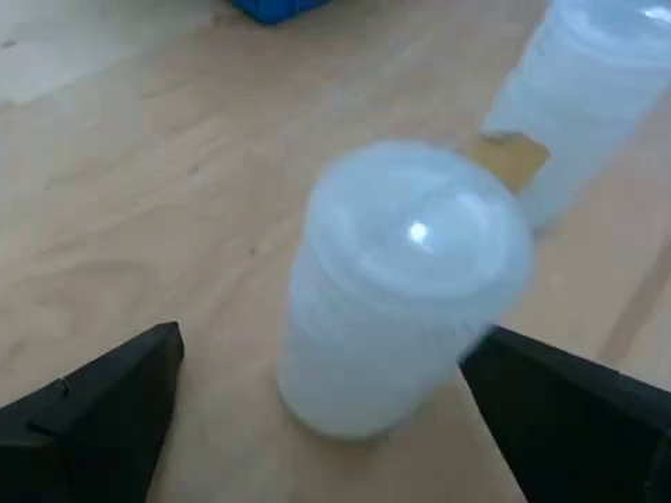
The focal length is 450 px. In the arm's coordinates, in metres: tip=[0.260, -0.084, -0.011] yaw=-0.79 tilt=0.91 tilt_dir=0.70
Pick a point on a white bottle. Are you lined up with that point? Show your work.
White bottle: pixel (610, 50)
Where the gripper would land if lowered vertically: (322, 335)
Gap right in the picture ≈ 0.060 m
Gap up in the picture ≈ 0.050 m
Picture right, in the arm's axes = (cos(yaw), sin(yaw)) = (cos(-0.79), sin(-0.79)) = (0.704, -0.710)
Picture up, in the arm's axes = (-sin(yaw), cos(yaw)) = (0.710, 0.704)
Move = gap right × picture right + gap up × picture up = 0.060 × (0.704, -0.710) + 0.050 × (0.710, 0.704) = (0.078, -0.007) m
Goal = tip + move = (0.260, -0.084) + (0.078, -0.007) = (0.338, -0.091) m
Distance to move = √(0.078² + (-0.007)²) = 0.078 m
Lined up (within 0.02 m)? 0.078 ≥ 0.02, so no
